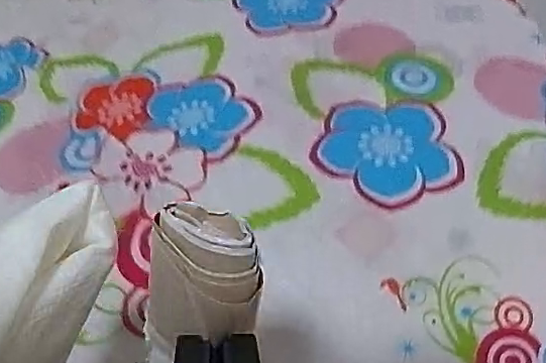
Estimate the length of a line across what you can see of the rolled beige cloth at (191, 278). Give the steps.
Real span: about 2.4 cm
Edge pixels: (149, 276), (263, 282)
Span in the image = sqrt((263 - 149)^2 + (282 - 276)^2) = 114 px
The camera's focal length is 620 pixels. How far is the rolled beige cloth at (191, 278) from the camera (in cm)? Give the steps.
Depth = focal length * real span / span in the image = 620 * 2.4 / 114 = 13.1 cm
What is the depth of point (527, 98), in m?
0.331
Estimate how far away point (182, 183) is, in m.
0.324
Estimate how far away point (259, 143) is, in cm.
33.6
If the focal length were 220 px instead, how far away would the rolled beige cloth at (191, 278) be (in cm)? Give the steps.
Depth = focal length * real span / span in the image = 220 * 2.4 / 114 = 4.6 cm
